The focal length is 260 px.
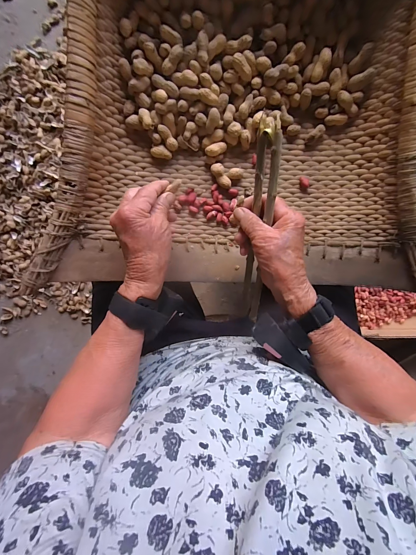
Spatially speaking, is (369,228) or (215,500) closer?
(215,500)

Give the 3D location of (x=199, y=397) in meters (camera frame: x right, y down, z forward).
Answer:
(-0.008, 0.111, 0.247)

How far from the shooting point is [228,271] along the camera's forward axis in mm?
398

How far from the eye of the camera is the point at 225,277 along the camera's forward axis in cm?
39.9

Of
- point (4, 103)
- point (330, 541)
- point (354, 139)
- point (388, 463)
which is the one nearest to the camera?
point (330, 541)

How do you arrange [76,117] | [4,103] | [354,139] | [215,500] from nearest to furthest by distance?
[215,500]
[76,117]
[354,139]
[4,103]

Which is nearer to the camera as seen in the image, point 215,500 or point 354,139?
point 215,500

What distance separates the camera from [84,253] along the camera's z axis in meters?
0.348

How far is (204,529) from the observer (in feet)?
0.540

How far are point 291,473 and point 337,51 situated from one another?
470 mm

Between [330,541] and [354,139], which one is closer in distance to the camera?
[330,541]

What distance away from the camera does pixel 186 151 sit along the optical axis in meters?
0.382

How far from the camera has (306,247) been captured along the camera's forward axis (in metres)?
0.397

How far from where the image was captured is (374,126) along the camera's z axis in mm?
346

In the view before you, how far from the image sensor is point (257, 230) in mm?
297

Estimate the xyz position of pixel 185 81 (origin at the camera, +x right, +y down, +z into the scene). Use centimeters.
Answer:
(-2.9, -25.5, 34.0)

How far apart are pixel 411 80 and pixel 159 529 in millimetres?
475

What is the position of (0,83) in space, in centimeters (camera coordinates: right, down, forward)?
(-53.3, -49.9, 67.1)

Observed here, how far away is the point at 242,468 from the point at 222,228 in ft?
0.960

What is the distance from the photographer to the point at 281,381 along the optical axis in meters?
0.266

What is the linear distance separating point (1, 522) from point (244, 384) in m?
0.206

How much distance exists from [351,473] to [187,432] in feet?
0.404

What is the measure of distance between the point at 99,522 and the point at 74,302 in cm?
64.7
